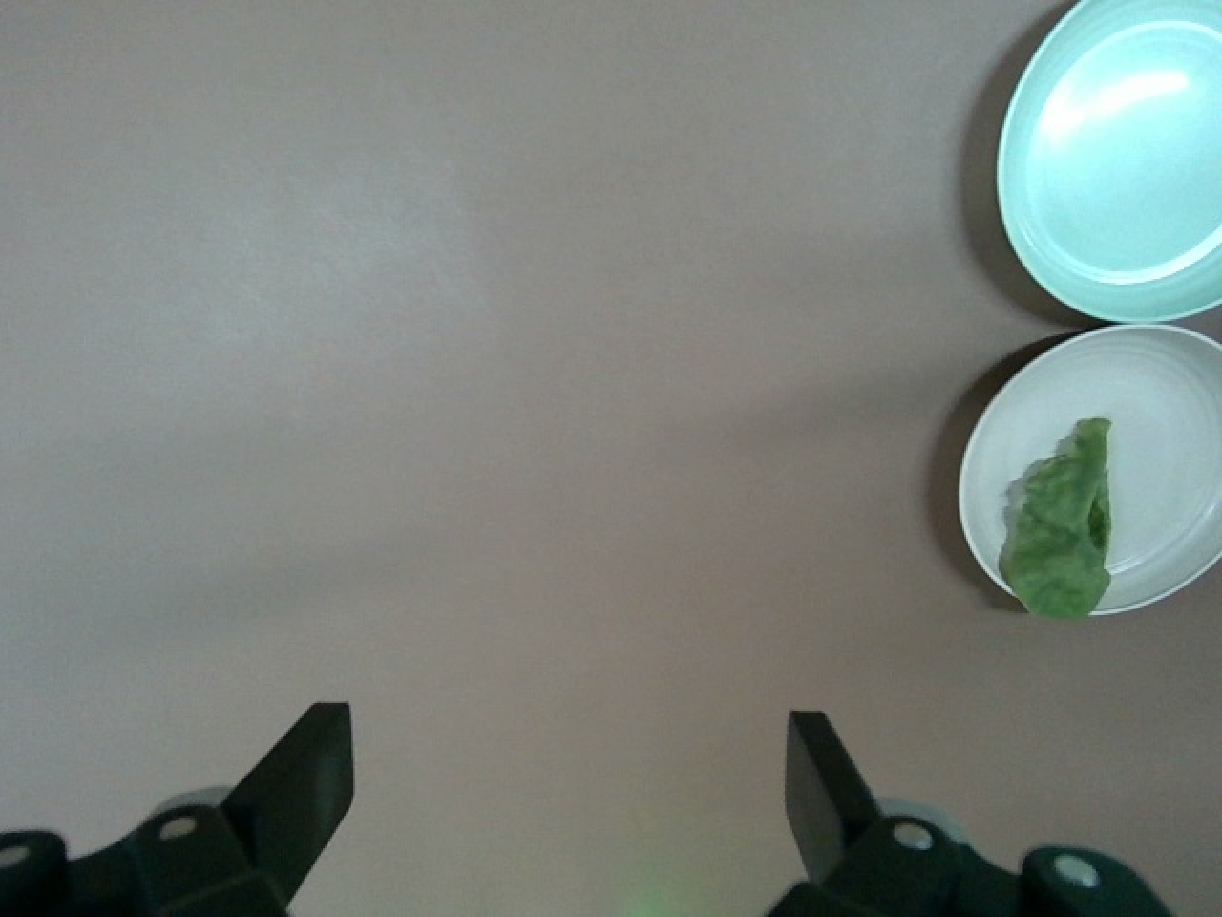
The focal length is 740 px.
### To slide the lettuce away from the centre of the photo, which side of it should I push, right or left?
left

### Would a gripper entering from the right border of the photo reach the lettuce sooner than one entering from the left border?
yes

